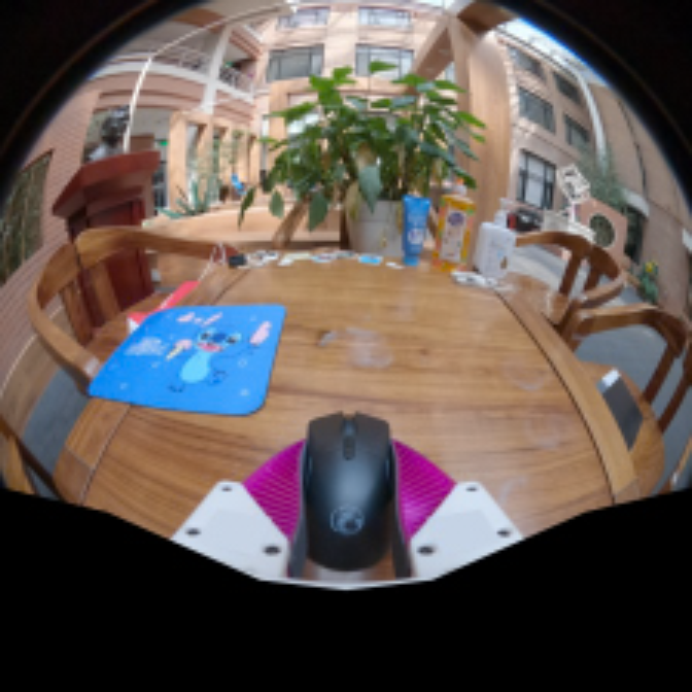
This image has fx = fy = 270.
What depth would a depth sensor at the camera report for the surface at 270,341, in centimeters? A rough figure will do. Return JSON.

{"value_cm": 32}

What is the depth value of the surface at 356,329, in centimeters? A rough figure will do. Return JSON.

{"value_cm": 35}

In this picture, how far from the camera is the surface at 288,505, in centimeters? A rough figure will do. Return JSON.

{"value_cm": 9}

